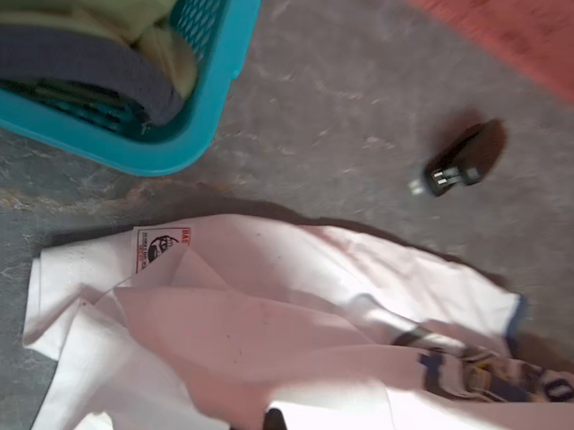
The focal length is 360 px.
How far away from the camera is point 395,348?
300 mm

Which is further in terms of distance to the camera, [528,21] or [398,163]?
[528,21]

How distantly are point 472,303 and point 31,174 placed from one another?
1.287 feet

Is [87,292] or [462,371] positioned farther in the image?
[462,371]

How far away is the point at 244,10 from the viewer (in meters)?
0.187

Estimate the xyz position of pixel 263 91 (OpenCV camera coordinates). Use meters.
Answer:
(-0.021, -0.098, 0.309)

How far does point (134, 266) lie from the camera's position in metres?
0.233

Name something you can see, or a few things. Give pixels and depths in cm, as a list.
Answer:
- blue-and-yellow emblem [492,379]: 32.6 cm
- teal basket [229,46]: 18.0 cm

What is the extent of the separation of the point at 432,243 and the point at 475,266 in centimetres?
6.1

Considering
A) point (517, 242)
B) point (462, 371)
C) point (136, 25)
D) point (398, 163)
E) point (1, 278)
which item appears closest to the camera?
point (136, 25)

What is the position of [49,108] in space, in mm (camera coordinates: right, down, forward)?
(-98, -41, 141)

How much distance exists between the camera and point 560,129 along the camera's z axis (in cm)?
50.5

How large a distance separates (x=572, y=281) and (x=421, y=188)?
249 mm

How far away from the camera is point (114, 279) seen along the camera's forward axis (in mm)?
227

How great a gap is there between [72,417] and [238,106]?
23.5 cm

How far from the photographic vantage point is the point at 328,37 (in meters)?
0.351

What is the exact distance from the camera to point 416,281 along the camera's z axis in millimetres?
343

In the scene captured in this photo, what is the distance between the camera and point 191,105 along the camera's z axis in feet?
0.554
